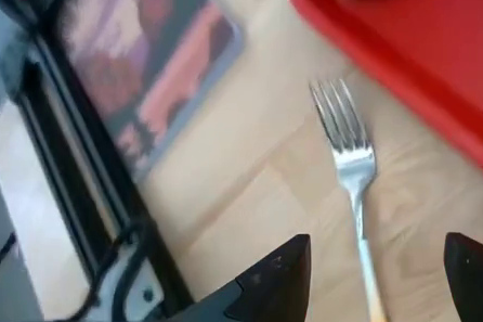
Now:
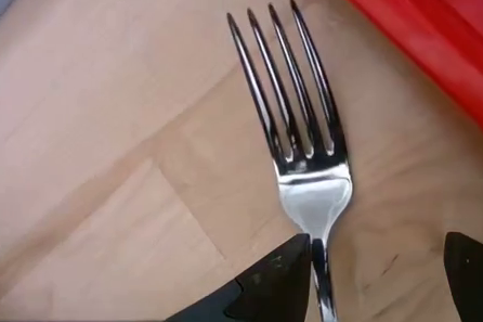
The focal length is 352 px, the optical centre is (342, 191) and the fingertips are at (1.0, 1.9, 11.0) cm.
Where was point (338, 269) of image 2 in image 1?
[367, 214]
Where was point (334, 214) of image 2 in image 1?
[365, 180]
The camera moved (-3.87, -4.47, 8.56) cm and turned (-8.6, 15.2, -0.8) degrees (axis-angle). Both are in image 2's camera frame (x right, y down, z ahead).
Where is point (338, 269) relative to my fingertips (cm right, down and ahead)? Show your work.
In image 1: (367, 214)
Lens distortion: small
Corrected for the turn = (367, 214) rotated by (8.6, -15.2, 0.8) degrees = (273, 160)
Parallax in y = 160 − 269 = -109 px
Pixels from centre = 160 − 191 = -31 px
Depth = (focal length × move down − pixels from centre × move ahead) ÷ parallax = (352 × (-4.47) − (-31) × 8.56) ÷ (-109) = (-1573.44 − (-265.36)) ÷ (-109) = -1308.08 ÷ (-109) = 12.0 cm
Right of the camera = (x − centre x) × depth ÷ focal length = (338 − 342) × 12.0 ÷ 352 = -0.1 cm
Down from the camera = (y − centre y) × depth ÷ focal length = (269 − 191) × 12.0 ÷ 352 = 2.7 cm
Offset = (right, down, depth) − fingertips = (-0.1, 2.7, 12.0) − (1.0, 1.9, 11.0) = (-1.1, 0.8, 1.0) cm
Between the fingers? maybe
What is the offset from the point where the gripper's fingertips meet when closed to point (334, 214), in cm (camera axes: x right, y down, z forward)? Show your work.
In image 1: (365, 180)
Lens distortion: small
Corrected for the turn = (365, 180) rotated by (8.6, -15.2, 0.8) degrees = (271, 125)
Parallax in y = 125 − 214 = -89 px
Pixels from centre = 125 − 191 = -66 px
Depth = (focal length × move down − pixels from centre × move ahead) ÷ parallax = (352 × (-4.47) − (-66) × 8.56) ÷ (-89) = (-1573.44 − (-564.96)) ÷ (-89) = -1008.48 ÷ (-89) = 11.3 cm
Right of the camera = (x − centre x) × depth ÷ focal length = (334 − 342) × 11.3 ÷ 352 = -0.3 cm
Down from the camera = (y − centre y) × depth ÷ focal length = (214 − 191) × 11.3 ÷ 352 = 0.7 cm
Offset = (right, down, depth) − fingertips = (-0.3, 0.7, 11.3) − (1.0, 1.9, 11.0) = (-1.3, -1.2, 0.3) cm
Between the fingers? maybe
